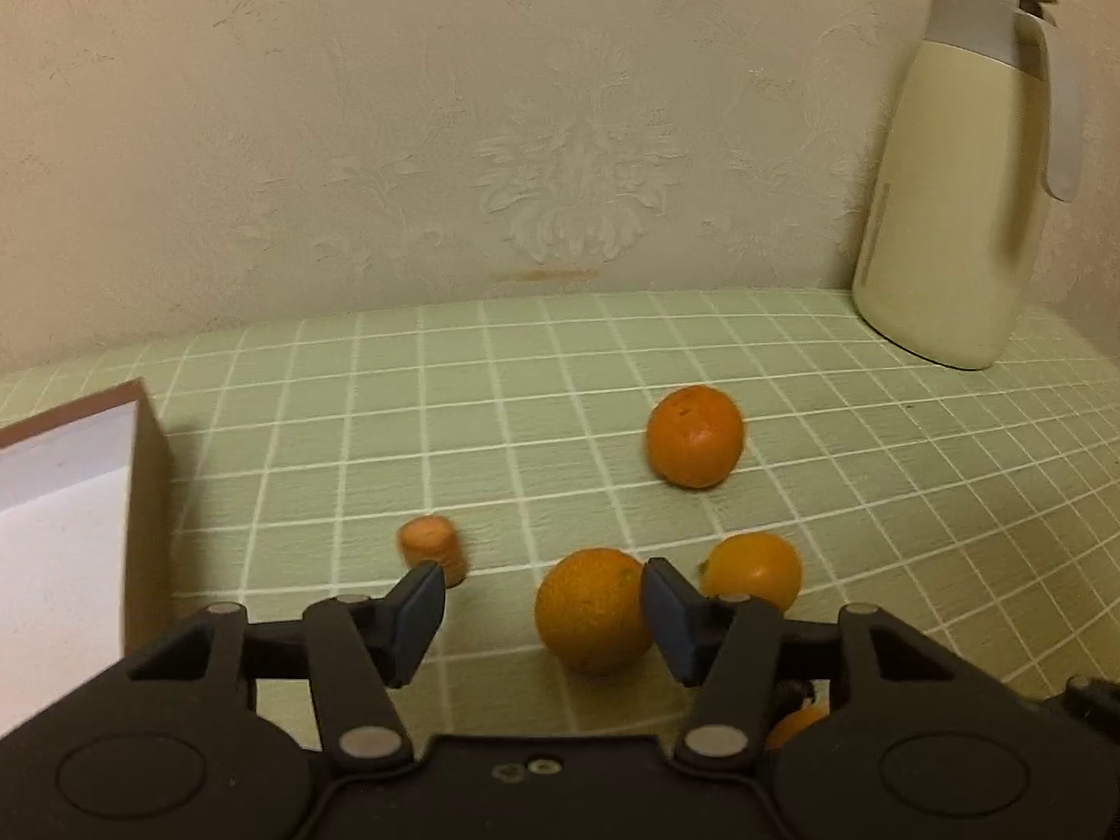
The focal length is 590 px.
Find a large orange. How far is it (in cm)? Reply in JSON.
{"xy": [693, 424], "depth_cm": 22.9}
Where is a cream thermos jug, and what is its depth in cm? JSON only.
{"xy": [986, 122], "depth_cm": 24.1}
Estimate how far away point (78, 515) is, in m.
0.21
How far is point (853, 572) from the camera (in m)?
0.21
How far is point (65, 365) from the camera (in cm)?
30.5
